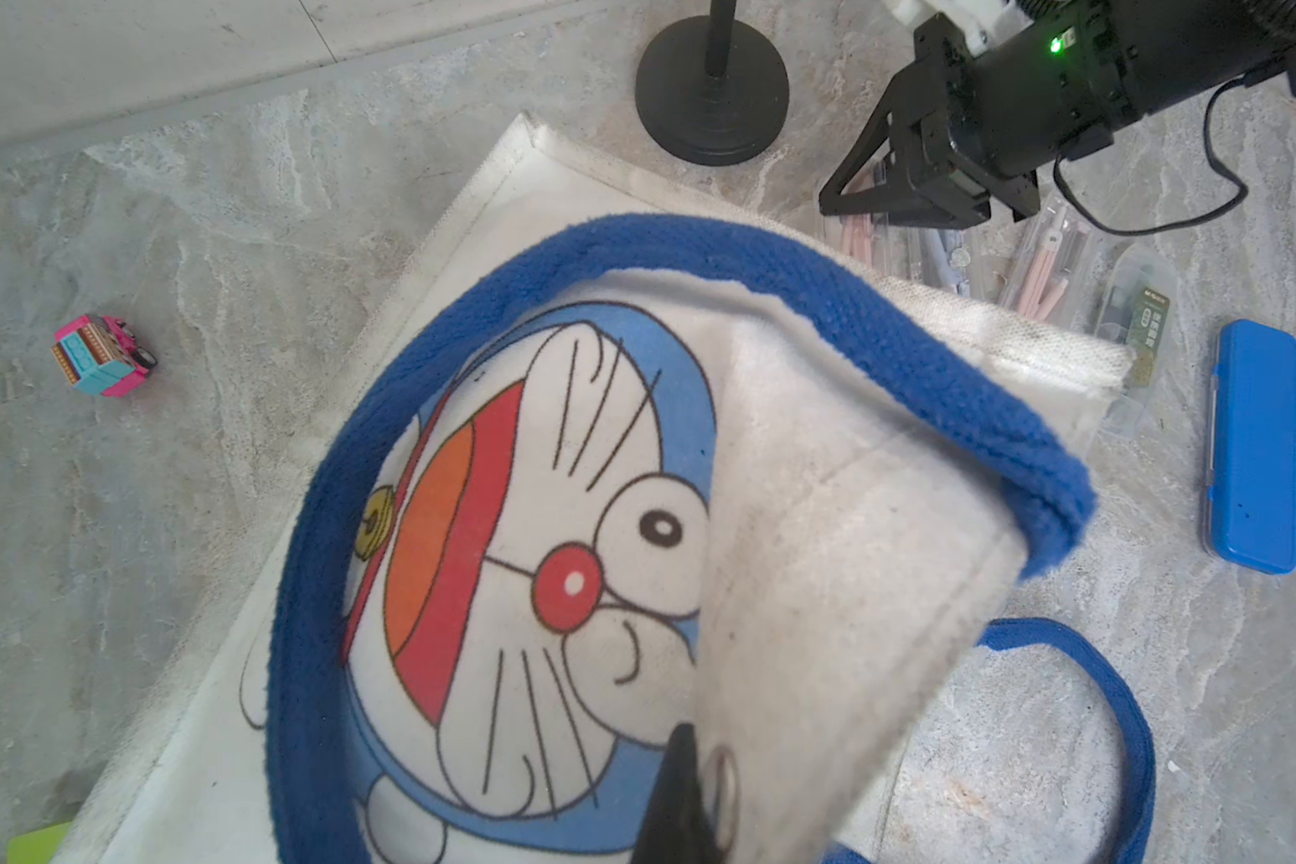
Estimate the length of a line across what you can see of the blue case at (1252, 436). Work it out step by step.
Real size ≈ 15.8 cm
Endpoints: (1251, 567), (1254, 321)
Size in the image = √((1254 − 1251)² + (567 − 321)²) = 246 px
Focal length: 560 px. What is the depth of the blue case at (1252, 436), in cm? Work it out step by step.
Depth = focal length × real size ÷ size in the image = 560 × 15.8 ÷ 246 = 36.0 cm
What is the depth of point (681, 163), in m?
0.40
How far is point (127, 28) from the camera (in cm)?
35.9
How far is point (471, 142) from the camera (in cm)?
39.3
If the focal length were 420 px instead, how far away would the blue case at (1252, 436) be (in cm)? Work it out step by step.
Depth = focal length × real size ÷ size in the image = 420 × 15.8 ÷ 246 = 27.0 cm
